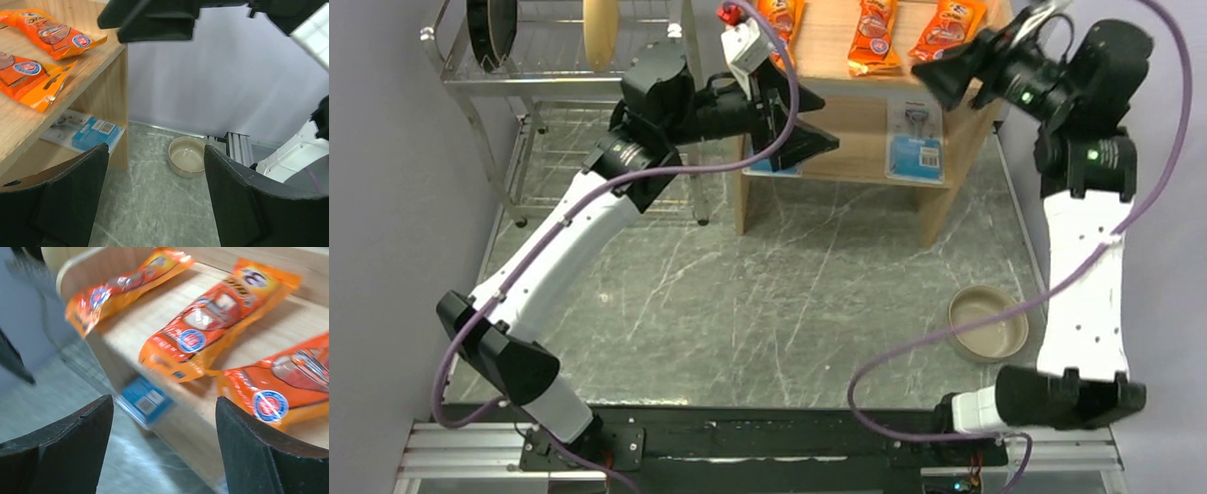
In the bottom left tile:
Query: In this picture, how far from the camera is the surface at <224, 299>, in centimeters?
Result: 24.1cm or so.
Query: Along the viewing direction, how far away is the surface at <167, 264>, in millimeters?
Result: Maybe 333mm.
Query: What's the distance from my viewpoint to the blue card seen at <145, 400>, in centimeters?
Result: It's 46.3cm away.
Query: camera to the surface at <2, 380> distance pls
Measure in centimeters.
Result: It's about 87.2cm away.
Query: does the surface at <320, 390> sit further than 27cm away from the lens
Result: no
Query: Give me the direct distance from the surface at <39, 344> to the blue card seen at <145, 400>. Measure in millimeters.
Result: Roughly 644mm.
